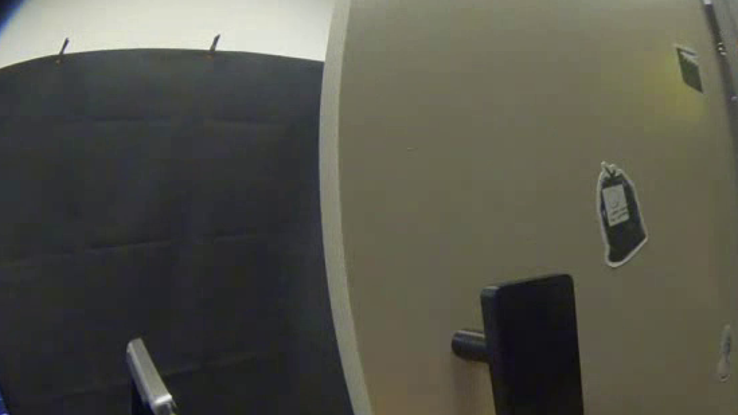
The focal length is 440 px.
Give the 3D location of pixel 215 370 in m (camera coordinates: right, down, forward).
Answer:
(-0.476, 0.460, 1.091)

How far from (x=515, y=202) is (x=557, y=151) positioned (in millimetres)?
30

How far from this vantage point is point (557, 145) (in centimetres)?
14.3

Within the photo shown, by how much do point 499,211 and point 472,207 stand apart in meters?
0.010

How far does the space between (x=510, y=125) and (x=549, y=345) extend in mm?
83

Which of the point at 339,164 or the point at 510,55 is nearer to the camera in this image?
the point at 339,164

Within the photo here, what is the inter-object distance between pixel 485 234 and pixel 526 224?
0.055ft

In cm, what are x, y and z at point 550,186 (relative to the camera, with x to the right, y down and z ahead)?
(6.2, -1.0, 13.9)

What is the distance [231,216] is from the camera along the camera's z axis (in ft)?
3.796

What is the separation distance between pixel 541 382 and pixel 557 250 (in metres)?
0.059

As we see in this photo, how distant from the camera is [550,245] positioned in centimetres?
13.5

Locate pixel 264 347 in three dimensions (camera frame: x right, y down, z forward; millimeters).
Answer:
(-322, 408, 1137)

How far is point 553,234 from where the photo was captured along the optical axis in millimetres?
137

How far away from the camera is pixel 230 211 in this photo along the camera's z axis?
1158 mm

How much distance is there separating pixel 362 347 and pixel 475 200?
5.9 cm

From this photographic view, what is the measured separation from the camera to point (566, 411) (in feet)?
0.306

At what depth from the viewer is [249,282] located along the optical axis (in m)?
1.150

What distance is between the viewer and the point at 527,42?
0.145 m

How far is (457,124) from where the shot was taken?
13.0cm
